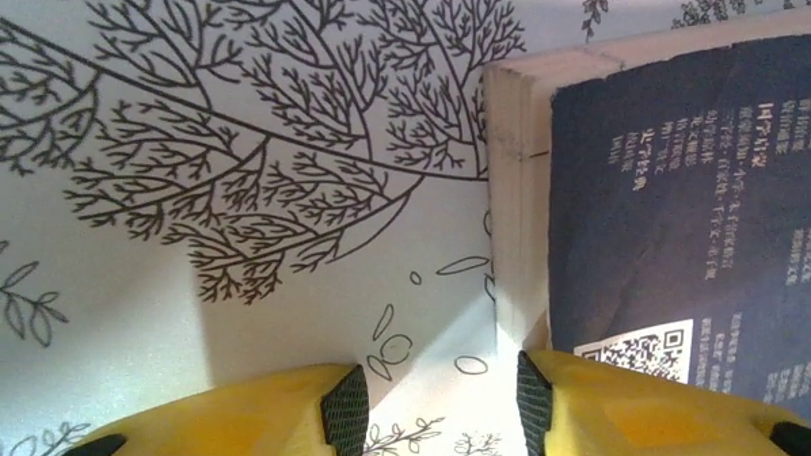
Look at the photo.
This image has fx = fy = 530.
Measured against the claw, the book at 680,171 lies right.
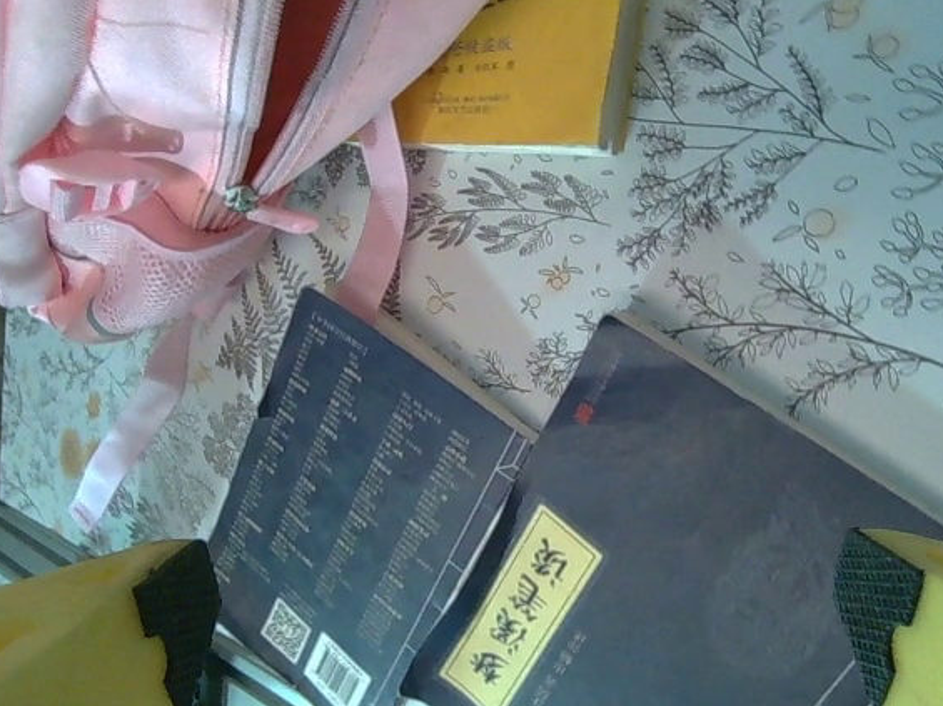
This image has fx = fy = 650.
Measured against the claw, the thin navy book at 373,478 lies left.
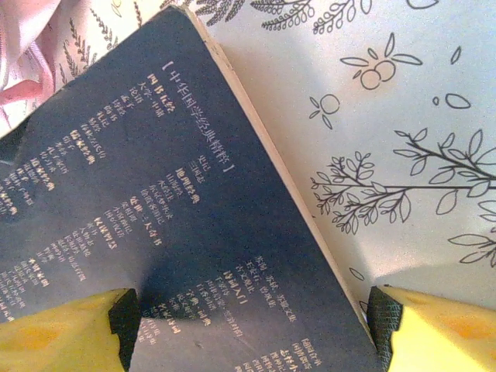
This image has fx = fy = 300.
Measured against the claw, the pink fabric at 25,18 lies left.
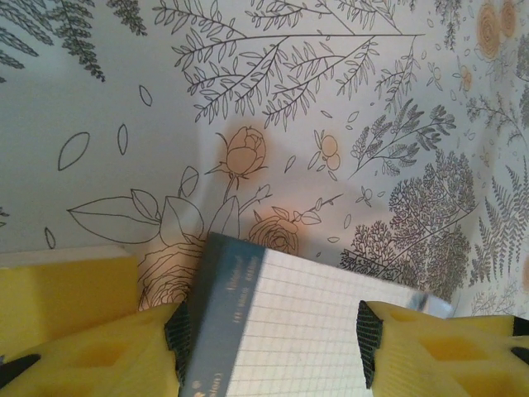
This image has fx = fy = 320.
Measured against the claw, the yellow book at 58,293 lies left.
